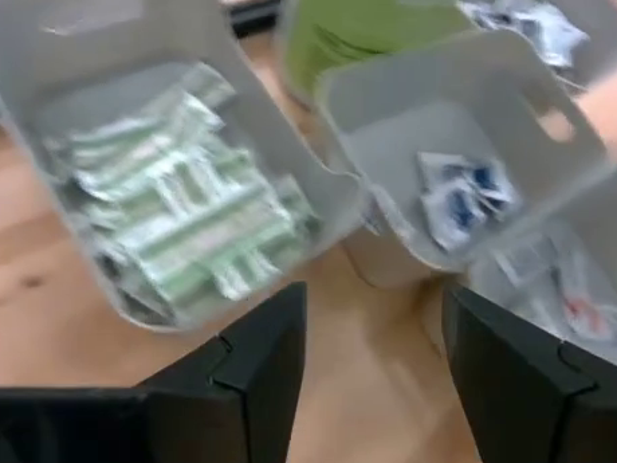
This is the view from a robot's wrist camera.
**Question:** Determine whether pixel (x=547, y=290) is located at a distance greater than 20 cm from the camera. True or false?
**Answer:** true

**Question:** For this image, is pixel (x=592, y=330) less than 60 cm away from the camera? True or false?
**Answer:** true

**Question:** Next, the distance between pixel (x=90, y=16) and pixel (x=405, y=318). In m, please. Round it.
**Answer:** 0.28 m

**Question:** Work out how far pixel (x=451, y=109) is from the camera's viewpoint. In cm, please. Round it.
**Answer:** 38 cm

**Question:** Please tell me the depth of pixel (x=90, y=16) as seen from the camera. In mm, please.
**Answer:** 264 mm

